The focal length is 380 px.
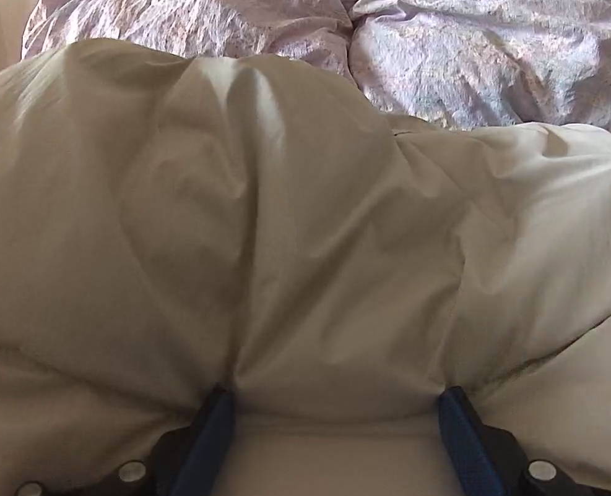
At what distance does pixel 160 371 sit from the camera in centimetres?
9.6

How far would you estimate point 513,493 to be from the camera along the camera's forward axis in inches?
2.28

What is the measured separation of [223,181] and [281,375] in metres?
0.056

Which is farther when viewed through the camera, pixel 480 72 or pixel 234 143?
pixel 480 72

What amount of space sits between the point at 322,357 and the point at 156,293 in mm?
48

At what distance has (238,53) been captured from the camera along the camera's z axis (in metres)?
0.378

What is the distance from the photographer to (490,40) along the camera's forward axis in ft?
1.088

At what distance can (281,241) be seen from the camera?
0.332 ft

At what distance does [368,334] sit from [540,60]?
394 millimetres

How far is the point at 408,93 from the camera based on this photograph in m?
0.370

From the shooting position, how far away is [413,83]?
36.4cm

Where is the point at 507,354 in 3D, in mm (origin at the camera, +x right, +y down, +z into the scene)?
(64, 32, 104)

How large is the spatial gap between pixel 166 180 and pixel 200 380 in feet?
0.189

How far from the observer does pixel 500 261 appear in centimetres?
11.1

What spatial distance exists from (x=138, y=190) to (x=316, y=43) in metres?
0.347

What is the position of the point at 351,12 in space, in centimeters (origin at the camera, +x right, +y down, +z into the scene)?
(4.9, -29.6, 40.3)

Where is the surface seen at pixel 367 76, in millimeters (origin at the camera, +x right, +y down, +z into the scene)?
(64, -193, 389)

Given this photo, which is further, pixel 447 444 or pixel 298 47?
pixel 298 47

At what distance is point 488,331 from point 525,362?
21mm

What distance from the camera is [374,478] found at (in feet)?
0.287

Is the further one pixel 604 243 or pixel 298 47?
pixel 298 47
